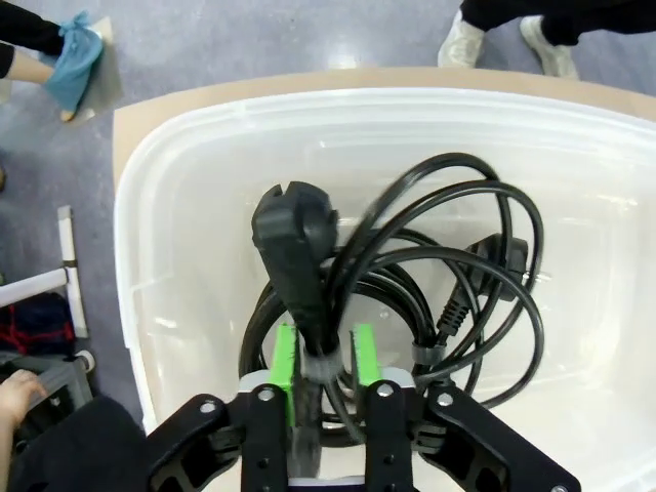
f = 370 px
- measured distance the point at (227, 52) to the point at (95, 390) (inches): 55.7
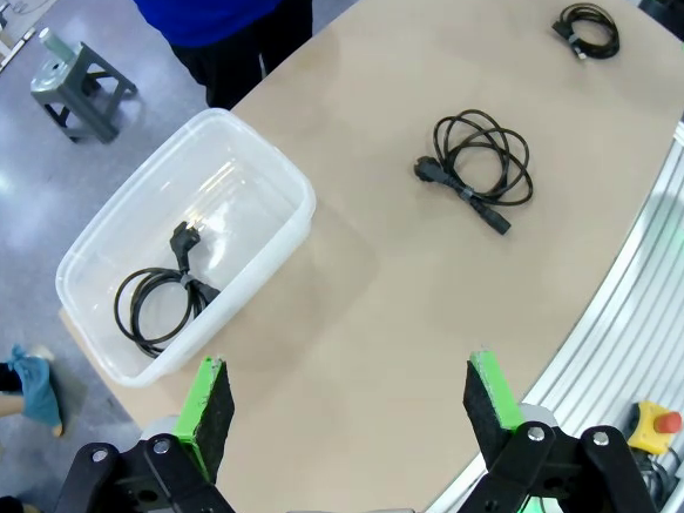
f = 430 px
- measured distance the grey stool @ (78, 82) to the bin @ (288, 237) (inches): 60.5
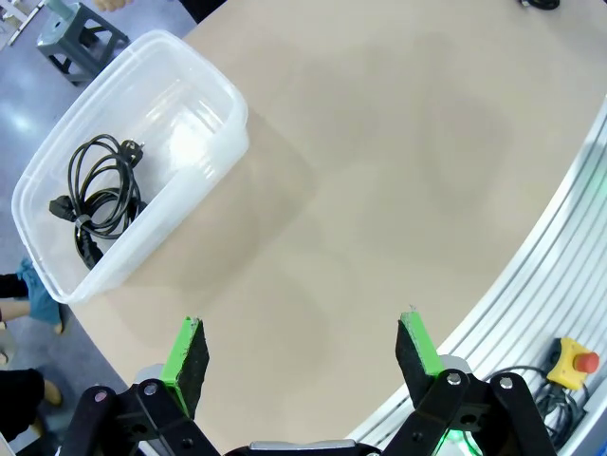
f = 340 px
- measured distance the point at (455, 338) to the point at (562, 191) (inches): 14.1
